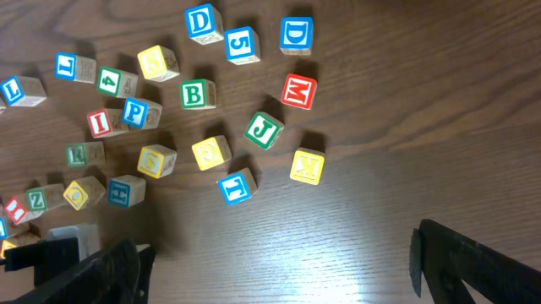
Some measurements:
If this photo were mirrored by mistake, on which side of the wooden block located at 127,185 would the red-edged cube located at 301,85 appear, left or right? left
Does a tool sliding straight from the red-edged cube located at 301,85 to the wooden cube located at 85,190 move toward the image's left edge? yes
